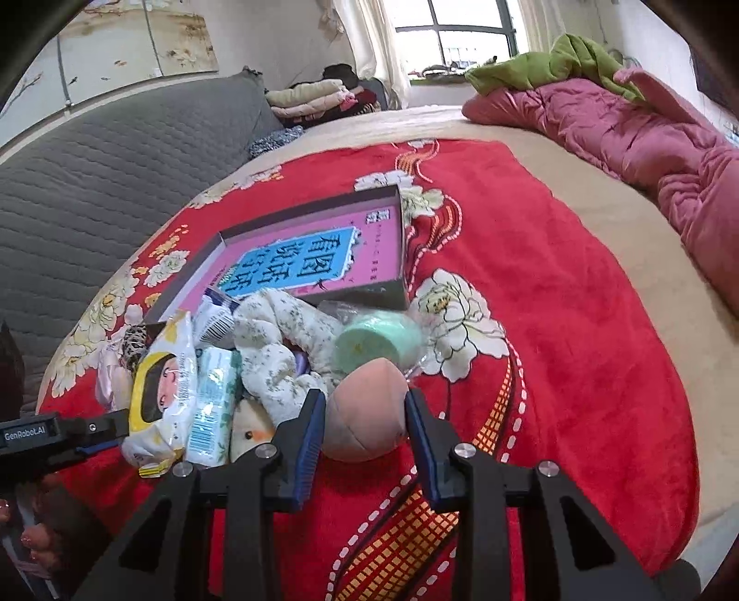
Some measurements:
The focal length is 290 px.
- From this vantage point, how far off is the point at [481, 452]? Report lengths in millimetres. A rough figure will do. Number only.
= 74
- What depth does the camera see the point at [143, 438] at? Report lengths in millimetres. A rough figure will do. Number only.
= 125
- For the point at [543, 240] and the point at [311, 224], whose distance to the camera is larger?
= point at [311, 224]
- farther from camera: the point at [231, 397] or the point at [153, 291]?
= point at [153, 291]
